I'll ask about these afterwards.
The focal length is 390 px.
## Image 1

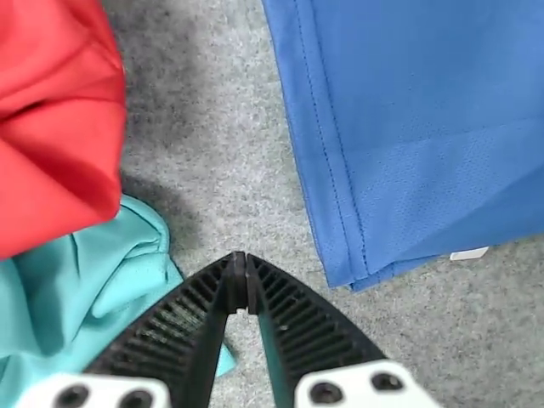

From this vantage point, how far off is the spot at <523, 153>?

Around 6.3in

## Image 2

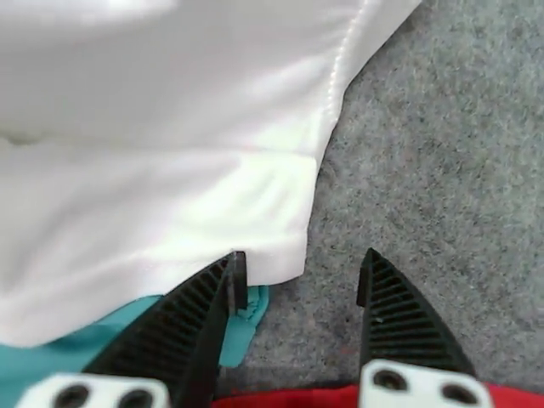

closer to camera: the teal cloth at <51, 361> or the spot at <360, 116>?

The teal cloth at <51, 361>

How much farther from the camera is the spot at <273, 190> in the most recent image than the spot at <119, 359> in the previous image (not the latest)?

1.6in

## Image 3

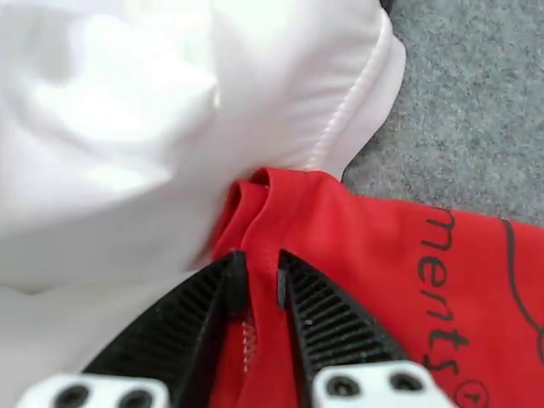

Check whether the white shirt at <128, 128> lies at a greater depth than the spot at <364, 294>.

No

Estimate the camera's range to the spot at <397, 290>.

Around 5.2in

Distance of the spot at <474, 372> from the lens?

Around 5.1in

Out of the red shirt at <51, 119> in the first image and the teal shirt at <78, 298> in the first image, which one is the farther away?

The teal shirt

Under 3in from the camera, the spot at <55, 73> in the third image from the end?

No

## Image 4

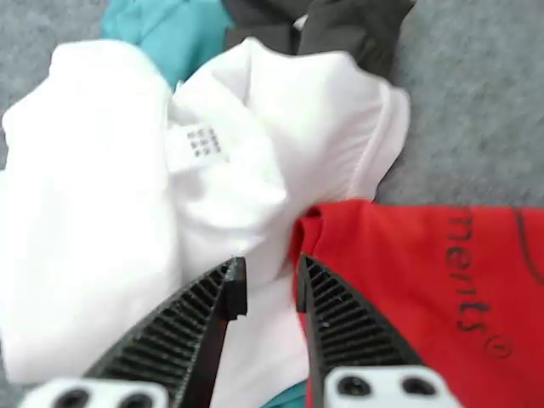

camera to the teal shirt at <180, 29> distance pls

Around 7.1in

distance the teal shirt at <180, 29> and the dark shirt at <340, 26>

Around 2.9in

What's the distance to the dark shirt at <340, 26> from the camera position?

Around 6.8in

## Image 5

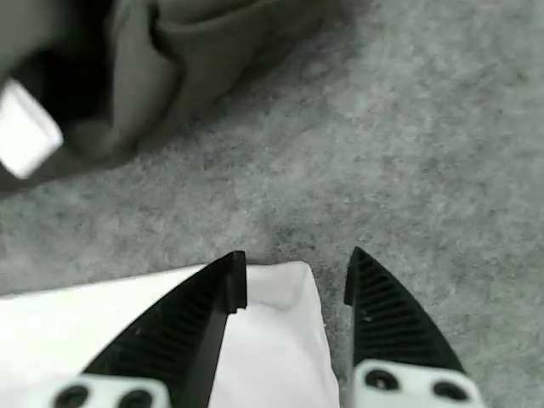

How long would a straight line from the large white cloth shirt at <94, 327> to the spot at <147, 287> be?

Around 1.1in

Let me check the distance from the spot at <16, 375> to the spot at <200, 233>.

Around 3.8in

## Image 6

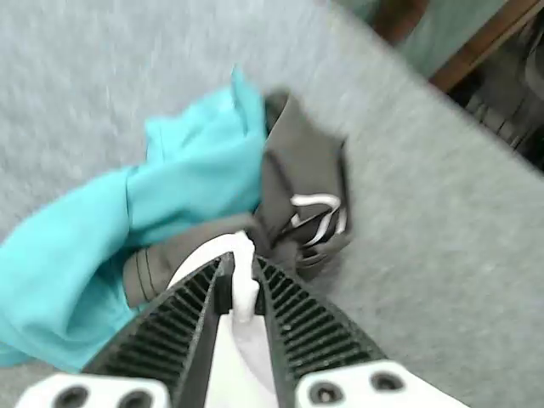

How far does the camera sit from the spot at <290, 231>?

Around 11.5in

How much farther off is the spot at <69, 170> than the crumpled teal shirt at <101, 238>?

Around 2.6in

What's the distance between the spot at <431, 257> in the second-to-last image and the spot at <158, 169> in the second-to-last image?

Around 4.4in

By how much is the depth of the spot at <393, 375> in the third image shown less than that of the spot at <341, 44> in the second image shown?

1.8in

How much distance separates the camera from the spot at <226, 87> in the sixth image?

Around 14.5in

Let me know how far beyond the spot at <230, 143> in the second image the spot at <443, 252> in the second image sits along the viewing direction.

Around 1.6in

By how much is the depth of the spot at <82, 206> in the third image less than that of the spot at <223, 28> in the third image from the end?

4.3in

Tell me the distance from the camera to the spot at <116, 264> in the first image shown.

Around 6.1in

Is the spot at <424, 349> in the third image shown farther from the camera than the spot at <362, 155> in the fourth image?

No

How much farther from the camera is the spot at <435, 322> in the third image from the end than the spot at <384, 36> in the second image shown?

2.0in

